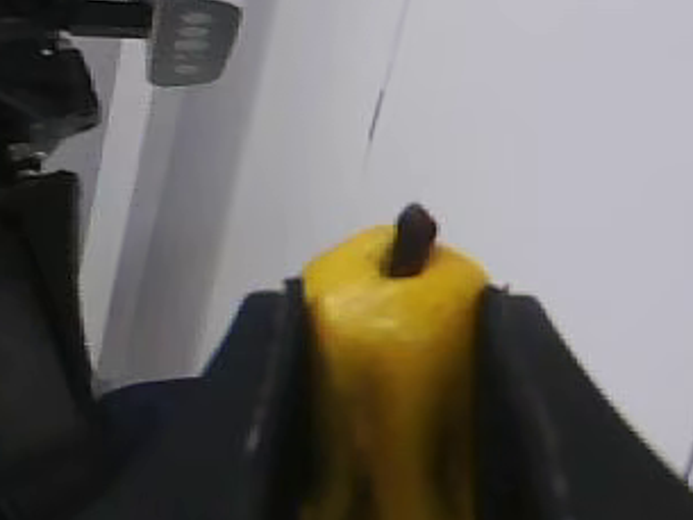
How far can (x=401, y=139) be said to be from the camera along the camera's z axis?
2.879 ft

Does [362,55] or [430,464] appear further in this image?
[362,55]

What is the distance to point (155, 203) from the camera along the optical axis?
4.219ft

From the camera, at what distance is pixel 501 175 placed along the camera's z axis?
77.5 cm

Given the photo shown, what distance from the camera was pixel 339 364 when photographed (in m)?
0.109

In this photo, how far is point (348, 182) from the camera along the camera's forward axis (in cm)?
94.6

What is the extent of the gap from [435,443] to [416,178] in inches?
29.69

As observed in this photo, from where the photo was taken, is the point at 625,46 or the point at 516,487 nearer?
the point at 516,487

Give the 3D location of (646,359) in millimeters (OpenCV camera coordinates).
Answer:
(180, 59, 673)

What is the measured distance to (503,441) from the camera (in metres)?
0.096

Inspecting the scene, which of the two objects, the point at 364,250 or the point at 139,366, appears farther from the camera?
the point at 139,366

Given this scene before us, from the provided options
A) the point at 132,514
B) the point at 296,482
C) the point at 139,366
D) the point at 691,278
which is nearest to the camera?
the point at 132,514

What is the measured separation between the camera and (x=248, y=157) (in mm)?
1103

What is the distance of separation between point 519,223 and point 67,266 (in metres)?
0.523

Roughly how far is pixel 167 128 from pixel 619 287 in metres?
0.692

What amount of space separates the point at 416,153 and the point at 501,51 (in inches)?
4.84

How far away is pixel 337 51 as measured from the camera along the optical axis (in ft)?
3.120

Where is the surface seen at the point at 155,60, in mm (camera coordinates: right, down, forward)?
(-57, -60, 333)

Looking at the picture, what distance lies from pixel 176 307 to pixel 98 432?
98.5 centimetres

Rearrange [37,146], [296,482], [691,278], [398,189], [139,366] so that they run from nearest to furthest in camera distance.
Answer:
[296,482]
[37,146]
[691,278]
[398,189]
[139,366]

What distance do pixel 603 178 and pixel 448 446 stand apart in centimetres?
60.2

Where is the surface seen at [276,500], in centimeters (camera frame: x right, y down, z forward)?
(-0.5, 1.9, 9.2)

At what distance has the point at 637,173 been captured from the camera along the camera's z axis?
26.24 inches
